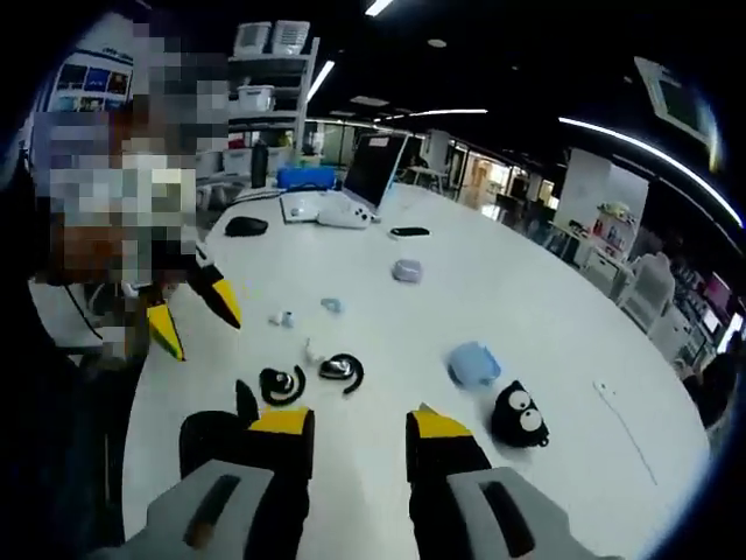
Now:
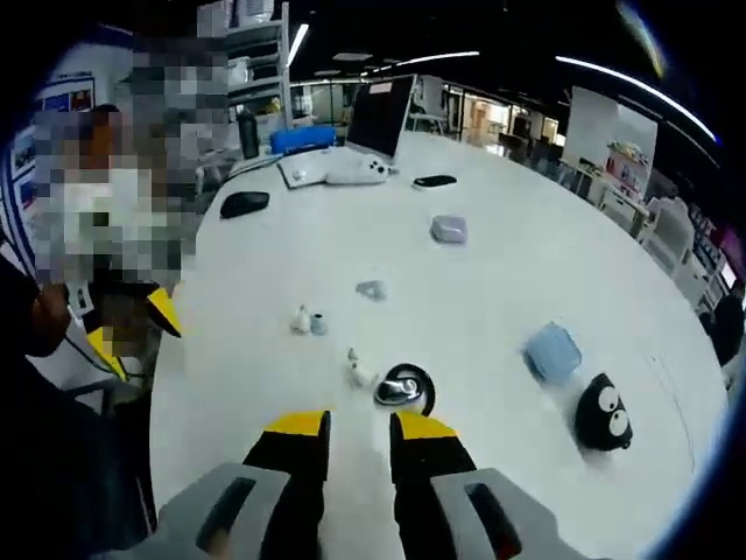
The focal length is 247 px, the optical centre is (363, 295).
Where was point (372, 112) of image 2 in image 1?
[368, 163]
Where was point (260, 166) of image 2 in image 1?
[264, 196]
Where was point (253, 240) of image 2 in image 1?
[250, 257]
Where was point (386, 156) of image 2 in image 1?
[372, 206]
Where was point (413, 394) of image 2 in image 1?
[346, 372]
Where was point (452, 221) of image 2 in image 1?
[411, 263]
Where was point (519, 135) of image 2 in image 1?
[516, 197]
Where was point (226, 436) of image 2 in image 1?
[204, 383]
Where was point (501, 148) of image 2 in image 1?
[497, 209]
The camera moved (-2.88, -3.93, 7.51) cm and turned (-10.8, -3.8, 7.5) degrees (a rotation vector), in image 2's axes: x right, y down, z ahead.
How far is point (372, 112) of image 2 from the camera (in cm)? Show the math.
Same point in image 1: (368, 163)
Lens distortion: too large to triangulate
Estimated depth ≈ 54.5 cm
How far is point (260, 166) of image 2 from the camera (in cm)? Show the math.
Same point in image 1: (264, 196)
Lens distortion: too large to triangulate
Estimated depth ≈ 67.8 cm
